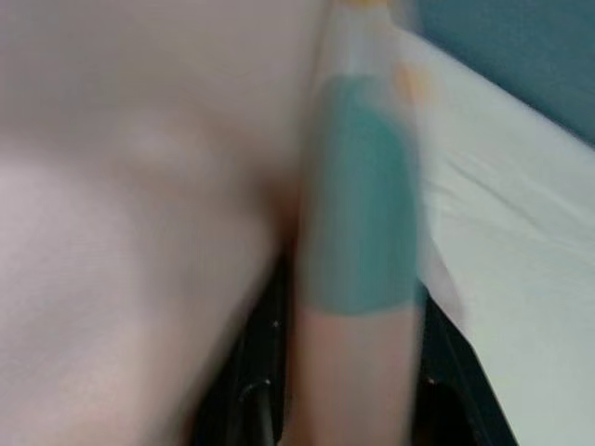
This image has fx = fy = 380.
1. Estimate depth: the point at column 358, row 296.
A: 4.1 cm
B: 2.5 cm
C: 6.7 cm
C: 6.7 cm
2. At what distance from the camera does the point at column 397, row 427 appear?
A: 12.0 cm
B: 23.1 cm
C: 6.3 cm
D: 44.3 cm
C: 6.3 cm
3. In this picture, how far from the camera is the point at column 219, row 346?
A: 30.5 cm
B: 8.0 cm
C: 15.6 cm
B: 8.0 cm
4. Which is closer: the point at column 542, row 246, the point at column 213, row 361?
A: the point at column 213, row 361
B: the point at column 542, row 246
A: the point at column 213, row 361
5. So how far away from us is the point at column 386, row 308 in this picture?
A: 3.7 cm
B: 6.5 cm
B: 6.5 cm
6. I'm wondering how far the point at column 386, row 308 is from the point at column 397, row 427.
2.0 cm
